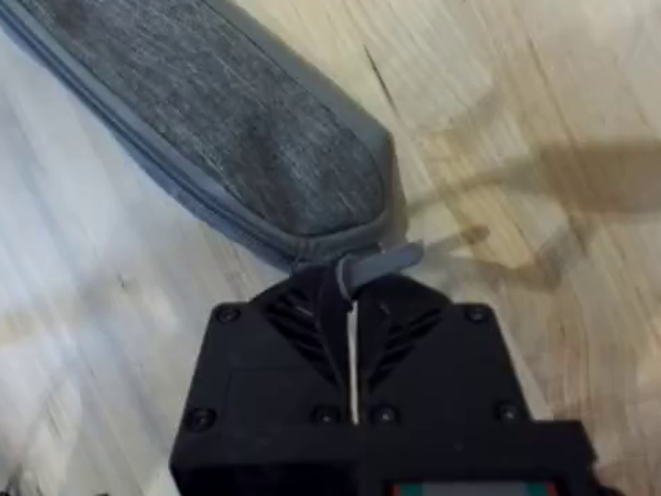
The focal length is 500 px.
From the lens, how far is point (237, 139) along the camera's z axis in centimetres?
20.0

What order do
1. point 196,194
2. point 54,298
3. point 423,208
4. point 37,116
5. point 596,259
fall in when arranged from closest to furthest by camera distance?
point 196,194, point 596,259, point 423,208, point 37,116, point 54,298

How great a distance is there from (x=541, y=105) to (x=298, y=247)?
0.12 m

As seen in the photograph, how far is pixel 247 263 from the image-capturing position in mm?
291

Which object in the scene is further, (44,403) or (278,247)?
(44,403)

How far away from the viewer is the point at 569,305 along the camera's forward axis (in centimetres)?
22.8

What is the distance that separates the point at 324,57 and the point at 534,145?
111 mm

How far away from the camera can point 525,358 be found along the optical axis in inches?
9.47

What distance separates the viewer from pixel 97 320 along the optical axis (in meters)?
0.35

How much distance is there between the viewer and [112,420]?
36.0 cm

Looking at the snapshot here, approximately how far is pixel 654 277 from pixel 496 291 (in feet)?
0.22

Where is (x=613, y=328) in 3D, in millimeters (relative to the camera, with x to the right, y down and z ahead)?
(128, 36, 223)

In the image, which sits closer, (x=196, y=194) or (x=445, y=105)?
(x=196, y=194)

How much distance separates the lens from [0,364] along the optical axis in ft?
1.30

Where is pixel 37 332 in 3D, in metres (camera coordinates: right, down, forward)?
(-0.211, 0.061, 0.373)

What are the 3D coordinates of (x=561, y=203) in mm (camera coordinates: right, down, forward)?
(103, -20, 221)

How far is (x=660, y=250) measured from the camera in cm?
21.0

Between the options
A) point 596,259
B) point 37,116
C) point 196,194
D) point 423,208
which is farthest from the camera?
point 37,116

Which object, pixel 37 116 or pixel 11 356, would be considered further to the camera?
pixel 11 356

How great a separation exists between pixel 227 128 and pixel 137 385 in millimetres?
219

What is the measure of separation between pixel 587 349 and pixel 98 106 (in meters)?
0.23

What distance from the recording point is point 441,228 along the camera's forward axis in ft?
0.80

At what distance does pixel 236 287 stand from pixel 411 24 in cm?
17.1
